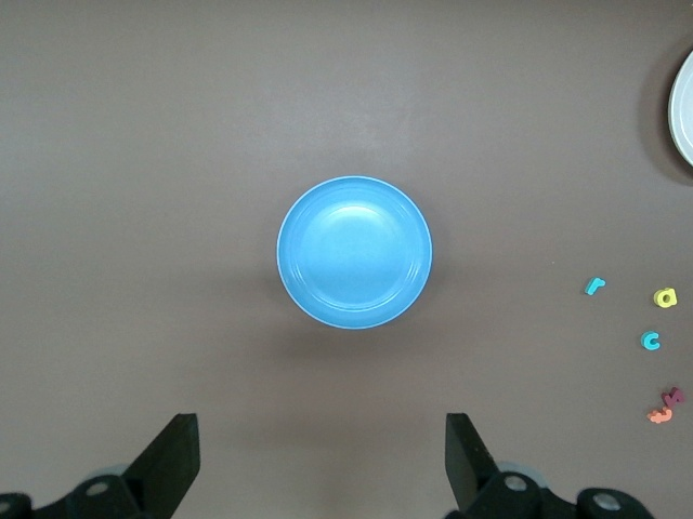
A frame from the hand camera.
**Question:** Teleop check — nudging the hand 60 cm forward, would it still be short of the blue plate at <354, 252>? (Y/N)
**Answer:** N.

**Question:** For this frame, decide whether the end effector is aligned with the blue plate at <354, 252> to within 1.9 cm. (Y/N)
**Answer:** N.

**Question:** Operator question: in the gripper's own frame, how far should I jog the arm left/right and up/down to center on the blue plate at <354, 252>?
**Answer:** 1.6 cm right / 4.3 cm up.

